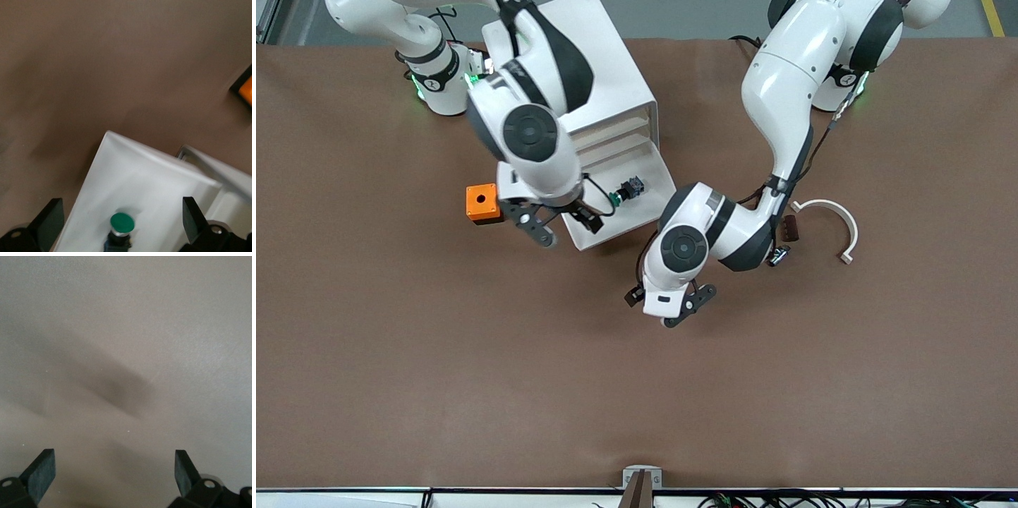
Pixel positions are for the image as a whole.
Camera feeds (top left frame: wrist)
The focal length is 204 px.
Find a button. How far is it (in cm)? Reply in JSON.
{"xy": [122, 223], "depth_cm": 30.5}
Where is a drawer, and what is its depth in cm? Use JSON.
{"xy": [140, 178], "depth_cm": 31.6}
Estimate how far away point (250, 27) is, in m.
0.364
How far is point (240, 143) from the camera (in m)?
0.415
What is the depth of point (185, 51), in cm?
35.9
